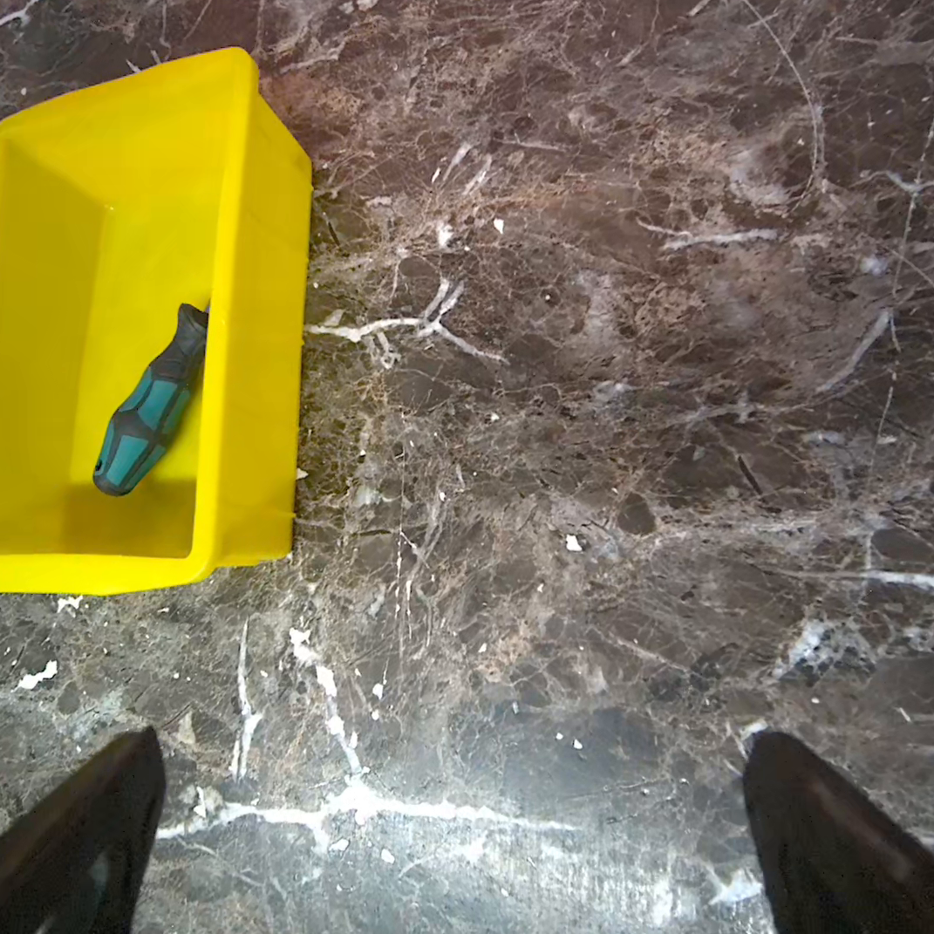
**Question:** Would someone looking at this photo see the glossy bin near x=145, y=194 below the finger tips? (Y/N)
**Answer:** N

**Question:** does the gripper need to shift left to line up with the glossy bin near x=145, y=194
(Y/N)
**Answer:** Y

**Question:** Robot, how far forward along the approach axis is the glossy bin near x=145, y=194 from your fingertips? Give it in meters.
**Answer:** 0.327 m

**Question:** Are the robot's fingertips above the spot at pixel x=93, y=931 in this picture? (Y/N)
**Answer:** Y

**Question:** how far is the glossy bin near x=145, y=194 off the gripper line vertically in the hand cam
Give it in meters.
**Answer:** up by 0.042 m

